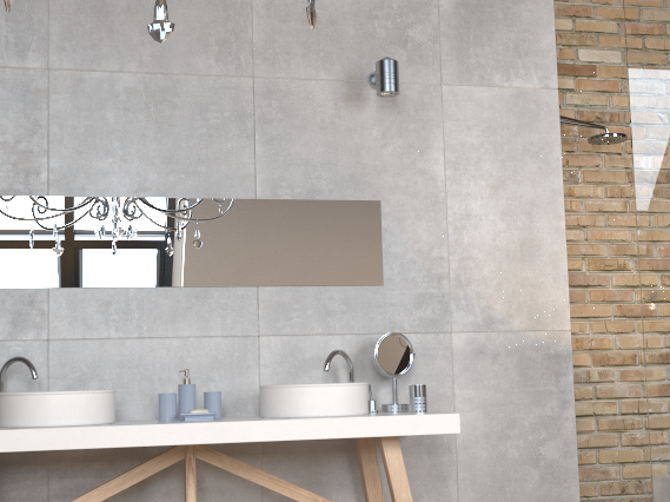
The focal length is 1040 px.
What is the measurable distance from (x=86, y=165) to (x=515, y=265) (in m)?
1.94

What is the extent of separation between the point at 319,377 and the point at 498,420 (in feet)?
2.75

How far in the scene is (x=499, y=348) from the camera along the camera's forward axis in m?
4.68

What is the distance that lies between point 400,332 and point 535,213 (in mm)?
852

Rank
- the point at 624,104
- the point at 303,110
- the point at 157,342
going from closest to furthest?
the point at 157,342 < the point at 303,110 < the point at 624,104

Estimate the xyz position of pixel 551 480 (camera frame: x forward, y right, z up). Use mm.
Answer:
(4658, 969, -1025)

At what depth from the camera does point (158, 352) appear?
4332 mm

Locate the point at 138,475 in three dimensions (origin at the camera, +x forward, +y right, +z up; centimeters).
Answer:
(398, -75, -86)

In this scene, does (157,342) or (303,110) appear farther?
(303,110)

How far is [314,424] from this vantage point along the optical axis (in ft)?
12.7

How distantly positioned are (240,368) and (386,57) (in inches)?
58.1

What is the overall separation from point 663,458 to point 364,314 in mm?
1363

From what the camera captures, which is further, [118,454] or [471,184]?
[471,184]

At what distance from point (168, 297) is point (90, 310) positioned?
0.33 meters

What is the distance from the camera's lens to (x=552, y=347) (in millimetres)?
4741

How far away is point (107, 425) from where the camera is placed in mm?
3706

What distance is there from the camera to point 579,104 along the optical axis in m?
5.40

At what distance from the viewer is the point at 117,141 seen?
4.40m

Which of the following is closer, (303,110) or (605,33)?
(303,110)

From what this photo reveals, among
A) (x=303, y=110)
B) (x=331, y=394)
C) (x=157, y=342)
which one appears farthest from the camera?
(x=303, y=110)

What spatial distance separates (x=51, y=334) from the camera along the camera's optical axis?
13.9 ft

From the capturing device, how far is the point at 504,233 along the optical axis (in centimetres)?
476

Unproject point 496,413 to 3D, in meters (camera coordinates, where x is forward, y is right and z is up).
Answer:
(4.64, 0.72, -0.72)
